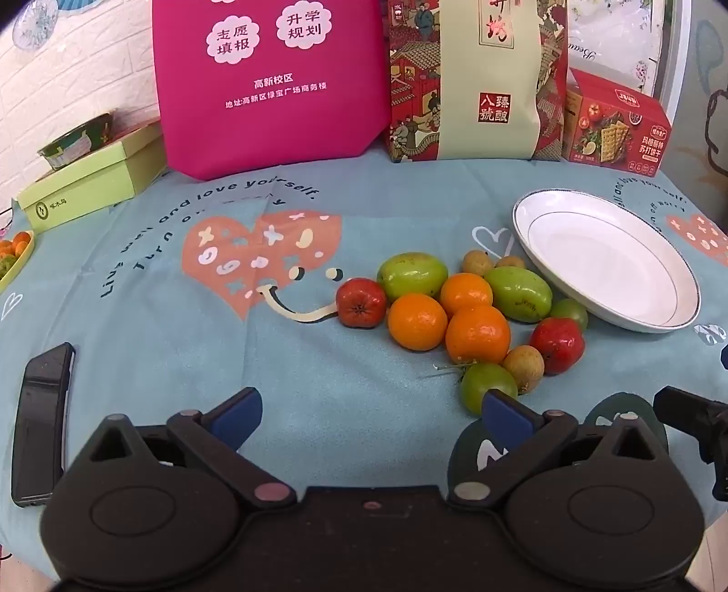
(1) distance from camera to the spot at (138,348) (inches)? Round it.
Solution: 8
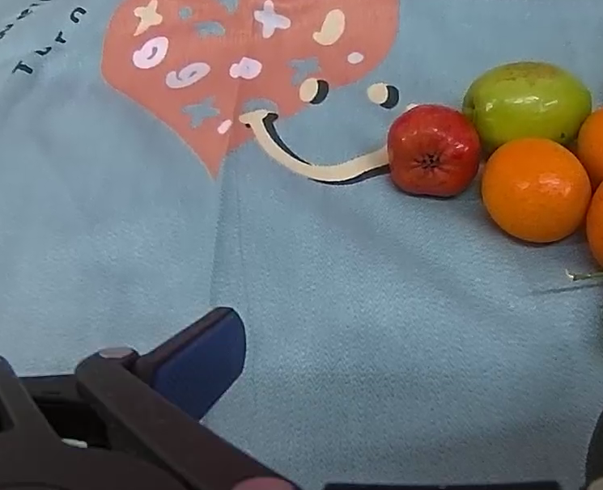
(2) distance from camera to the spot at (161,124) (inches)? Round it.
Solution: 10
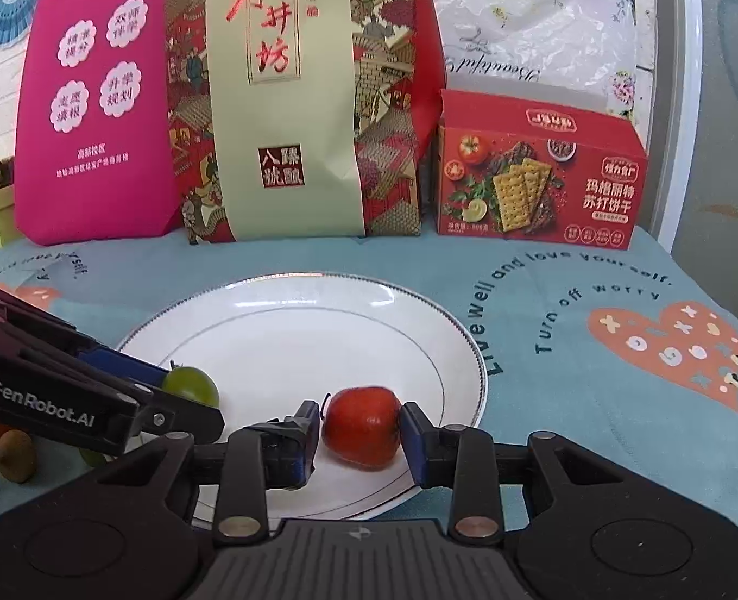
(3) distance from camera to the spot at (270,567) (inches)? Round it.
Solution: 2
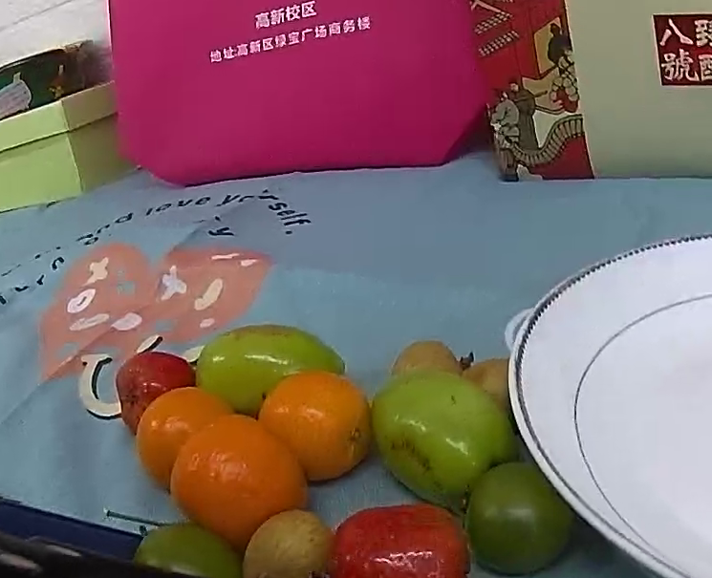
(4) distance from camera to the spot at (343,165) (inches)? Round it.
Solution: 19
